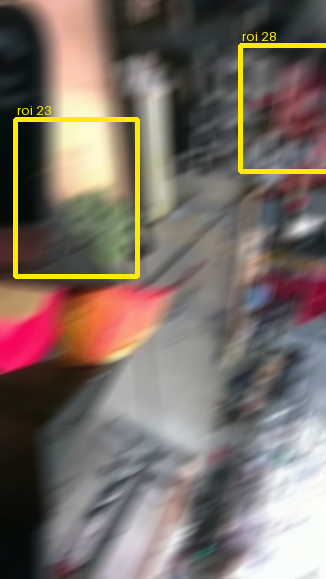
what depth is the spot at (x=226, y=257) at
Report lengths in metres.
4.57 meters
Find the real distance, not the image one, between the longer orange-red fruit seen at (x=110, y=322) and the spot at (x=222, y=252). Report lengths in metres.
4.35 meters
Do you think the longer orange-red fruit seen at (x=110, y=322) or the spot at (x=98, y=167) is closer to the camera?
the longer orange-red fruit seen at (x=110, y=322)
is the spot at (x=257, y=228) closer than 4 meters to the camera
yes
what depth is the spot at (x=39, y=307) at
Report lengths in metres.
0.26 meters
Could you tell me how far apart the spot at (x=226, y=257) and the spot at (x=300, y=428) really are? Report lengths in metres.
3.59 meters
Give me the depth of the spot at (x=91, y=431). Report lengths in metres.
2.40 meters
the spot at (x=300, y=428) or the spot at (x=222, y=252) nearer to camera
the spot at (x=222, y=252)
